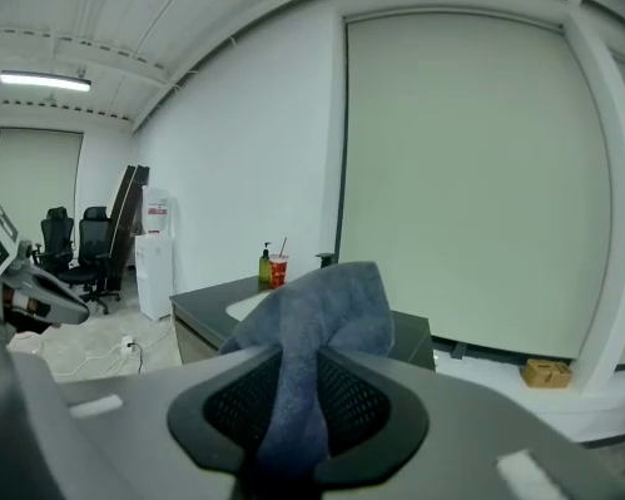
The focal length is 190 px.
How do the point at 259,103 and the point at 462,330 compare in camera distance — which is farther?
the point at 259,103

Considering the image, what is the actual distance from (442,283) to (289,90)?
51.20 inches

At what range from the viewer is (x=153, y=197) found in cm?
135.6

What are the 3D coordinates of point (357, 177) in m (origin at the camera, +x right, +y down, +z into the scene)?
(0.240, -0.385, 0.954)

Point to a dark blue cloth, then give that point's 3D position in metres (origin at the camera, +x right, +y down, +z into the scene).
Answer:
(318, 316), at (0.004, 0.039, 0.107)

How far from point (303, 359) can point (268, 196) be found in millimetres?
1000

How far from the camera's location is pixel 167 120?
1.651 m

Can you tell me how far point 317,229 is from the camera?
882 millimetres

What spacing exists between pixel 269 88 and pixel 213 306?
49.52 inches

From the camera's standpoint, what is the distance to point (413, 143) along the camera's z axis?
79.2 cm

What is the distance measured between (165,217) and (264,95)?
136.2 cm

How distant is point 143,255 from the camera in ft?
4.436

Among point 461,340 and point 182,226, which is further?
point 182,226

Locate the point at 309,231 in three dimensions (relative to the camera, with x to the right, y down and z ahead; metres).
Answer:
(-0.012, -0.091, 0.901)

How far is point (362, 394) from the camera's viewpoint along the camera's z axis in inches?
2.72

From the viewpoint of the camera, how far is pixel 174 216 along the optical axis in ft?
5.047

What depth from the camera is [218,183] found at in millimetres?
1199

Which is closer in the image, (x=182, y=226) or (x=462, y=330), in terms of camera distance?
(x=462, y=330)
